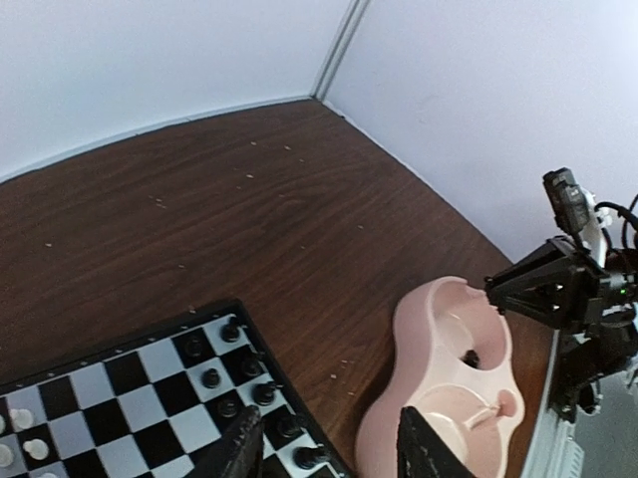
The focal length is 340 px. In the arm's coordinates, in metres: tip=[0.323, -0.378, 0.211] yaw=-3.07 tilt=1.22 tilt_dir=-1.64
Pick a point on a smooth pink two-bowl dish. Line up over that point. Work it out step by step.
Smooth pink two-bowl dish: at (473, 405)
Where the gripper would land: (242, 471)
Error right in the picture ≈ 0.220 m
Error up in the picture ≈ 0.067 m
Picture right, in the arm's axes = (cos(yaw), sin(yaw)) = (cos(-3.07), sin(-3.07)) = (-0.997, -0.072)
Picture up, in the arm's axes = (-sin(yaw), cos(yaw)) = (0.072, -0.997)
Move = error right · picture right + error up · picture up = 0.220 · (-0.997, -0.072) + 0.067 · (0.072, -0.997) = (-0.215, -0.083) m
Target = tip + move = (0.323, -0.378) + (-0.215, -0.083) = (0.108, -0.461) m
Length of the move = √((-0.215)² + (-0.083)²) = 0.230 m
Lined up before moving (within 0.02 m)? 0.230 ≥ 0.02, so no
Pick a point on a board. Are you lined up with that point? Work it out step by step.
Board: at (136, 408)
Where the gripper would land: (242, 471)
Error right in the picture ≈ -0.092 m
Error up in the picture ≈ 0.029 m
Picture right, in the arm's axes = (cos(yaw), sin(yaw)) = (cos(-3.07), sin(-3.07)) = (-0.997, -0.072)
Picture up, in the arm's axes = (-sin(yaw), cos(yaw)) = (0.072, -0.997)
Move = error right · picture right + error up · picture up = -0.092 · (-0.997, -0.072) + 0.029 · (0.072, -0.997) = (0.094, -0.022) m
Target = tip + move = (0.323, -0.378) + (0.094, -0.022) = (0.417, -0.400) m
Length of the move = √(0.094² + (-0.022)²) = 0.097 m
Lined up (within 0.02 m)? 0.097 ≥ 0.02, so no
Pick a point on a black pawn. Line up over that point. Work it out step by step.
Black pawn: at (306, 457)
Where the gripper would land: (242, 471)
Error right in the picture ≈ 0.047 m
Error up in the picture ≈ 0.015 m
Picture right, in the arm's axes = (cos(yaw), sin(yaw)) = (cos(-3.07), sin(-3.07)) = (-0.997, -0.072)
Picture up, in the arm's axes = (-sin(yaw), cos(yaw)) = (0.072, -0.997)
Move = error right · picture right + error up · picture up = 0.047 · (-0.997, -0.072) + 0.015 · (0.072, -0.997) = (-0.046, -0.018) m
Target = tip + move = (0.323, -0.378) + (-0.046, -0.018) = (0.277, -0.396) m
Length of the move = √((-0.046)² + (-0.018)²) = 0.049 m
Lined up before moving (within 0.02 m)? 0.049 ≥ 0.02, so no
